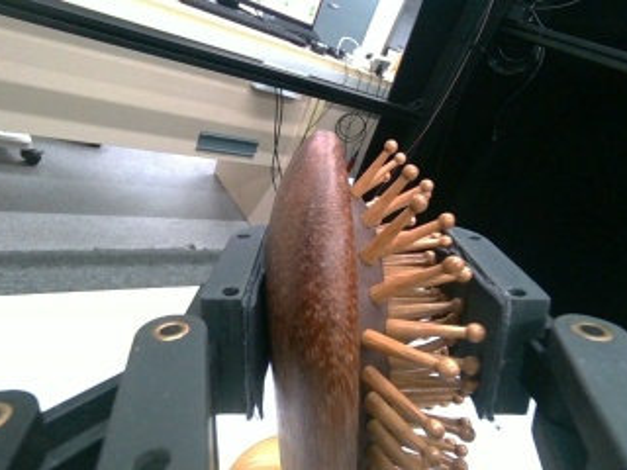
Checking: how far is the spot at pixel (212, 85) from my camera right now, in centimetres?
Around 127 centimetres.

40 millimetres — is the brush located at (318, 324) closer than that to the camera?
nope

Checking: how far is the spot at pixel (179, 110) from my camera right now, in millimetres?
I'd say 1280 millimetres.

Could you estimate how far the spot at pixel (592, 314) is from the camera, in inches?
Roughly 44 inches.

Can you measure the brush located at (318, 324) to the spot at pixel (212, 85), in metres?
~1.32 metres

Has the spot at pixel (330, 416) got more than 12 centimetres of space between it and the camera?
nope

